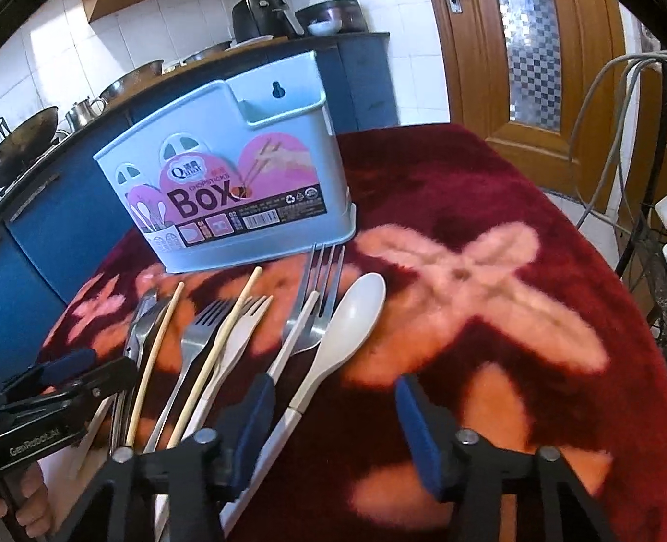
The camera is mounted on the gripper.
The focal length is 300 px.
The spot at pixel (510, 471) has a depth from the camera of 56 millimeters.
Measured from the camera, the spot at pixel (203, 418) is 127 millimeters away.
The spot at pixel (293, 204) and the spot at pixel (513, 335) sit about 161 millimeters from each other.
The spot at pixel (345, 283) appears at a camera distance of 181 millimeters.
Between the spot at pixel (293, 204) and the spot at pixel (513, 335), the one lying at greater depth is the spot at pixel (293, 204).
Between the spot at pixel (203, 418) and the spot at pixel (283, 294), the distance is 92 millimeters.
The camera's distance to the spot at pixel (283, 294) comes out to 188 millimeters.
